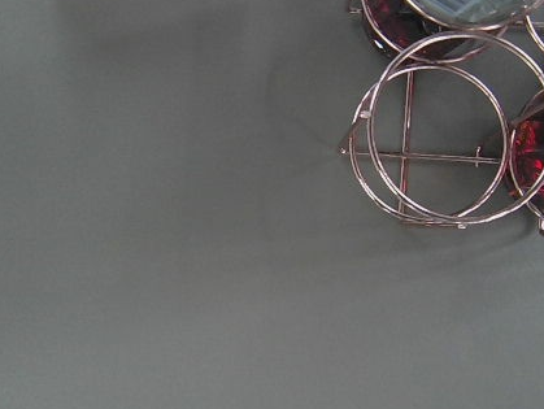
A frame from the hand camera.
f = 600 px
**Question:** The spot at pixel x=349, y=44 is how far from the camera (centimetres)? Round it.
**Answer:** around 39 cm

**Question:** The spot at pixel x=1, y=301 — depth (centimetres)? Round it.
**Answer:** around 38 cm

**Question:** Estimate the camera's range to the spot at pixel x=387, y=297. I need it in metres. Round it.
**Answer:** around 0.38 m

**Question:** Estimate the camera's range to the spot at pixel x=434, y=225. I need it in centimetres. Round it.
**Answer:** around 38 cm

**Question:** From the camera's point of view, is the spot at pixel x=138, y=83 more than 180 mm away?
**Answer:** yes

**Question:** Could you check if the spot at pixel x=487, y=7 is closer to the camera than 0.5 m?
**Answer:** yes

